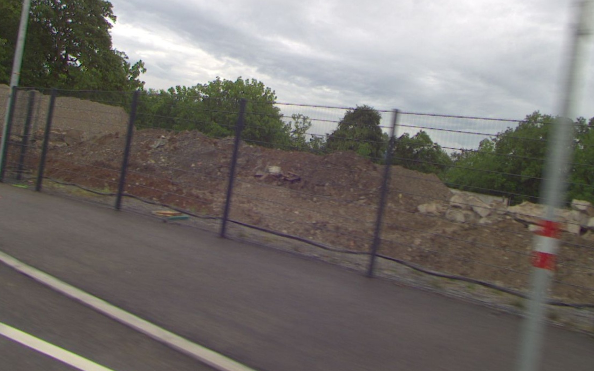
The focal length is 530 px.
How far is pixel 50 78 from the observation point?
6545 cm

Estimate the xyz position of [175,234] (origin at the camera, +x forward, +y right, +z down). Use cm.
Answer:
(796, -183, 70)

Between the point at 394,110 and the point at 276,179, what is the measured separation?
58.5 feet

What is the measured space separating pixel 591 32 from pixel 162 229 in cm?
652

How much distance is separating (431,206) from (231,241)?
15058 mm

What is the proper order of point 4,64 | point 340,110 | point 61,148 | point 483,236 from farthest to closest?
point 4,64
point 61,148
point 483,236
point 340,110

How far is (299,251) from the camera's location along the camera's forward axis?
8.07 metres

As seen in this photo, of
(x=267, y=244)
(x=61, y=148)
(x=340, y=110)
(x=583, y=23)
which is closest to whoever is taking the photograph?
(x=583, y=23)

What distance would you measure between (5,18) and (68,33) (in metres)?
15.2

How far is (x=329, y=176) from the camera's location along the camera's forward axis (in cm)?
2389

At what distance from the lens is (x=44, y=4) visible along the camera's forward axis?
205 ft

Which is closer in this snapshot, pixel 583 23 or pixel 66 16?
pixel 583 23

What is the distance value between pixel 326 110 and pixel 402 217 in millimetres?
13772

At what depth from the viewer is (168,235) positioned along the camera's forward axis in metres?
7.88

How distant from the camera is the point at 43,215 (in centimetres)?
811

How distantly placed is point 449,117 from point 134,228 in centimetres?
473

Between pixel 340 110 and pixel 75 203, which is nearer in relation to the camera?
pixel 340 110

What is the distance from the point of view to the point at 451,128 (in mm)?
6320

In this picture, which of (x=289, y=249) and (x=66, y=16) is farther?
(x=66, y=16)

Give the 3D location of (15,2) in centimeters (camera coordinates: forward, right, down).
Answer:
(6014, -3295, -2055)

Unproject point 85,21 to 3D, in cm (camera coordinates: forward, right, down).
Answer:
(6480, -2652, -1969)

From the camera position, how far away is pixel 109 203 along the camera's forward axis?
1035 centimetres

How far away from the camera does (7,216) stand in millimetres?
7614
